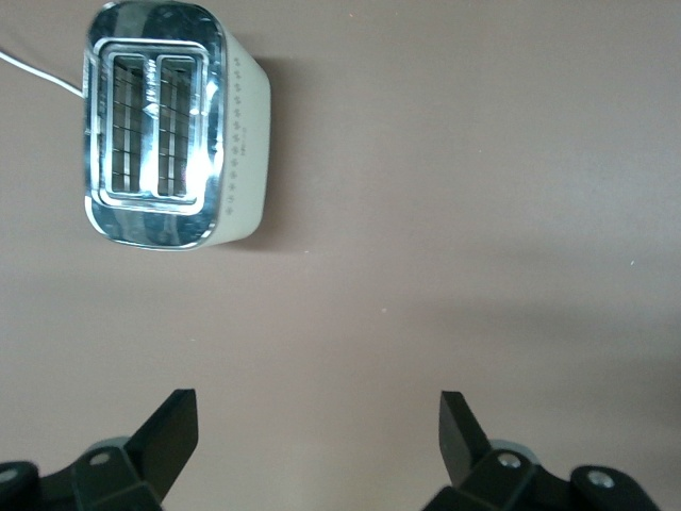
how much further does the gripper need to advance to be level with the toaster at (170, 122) ~11.8 inches
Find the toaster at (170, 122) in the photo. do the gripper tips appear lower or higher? lower
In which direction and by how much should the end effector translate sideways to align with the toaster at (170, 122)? left 7.0 inches
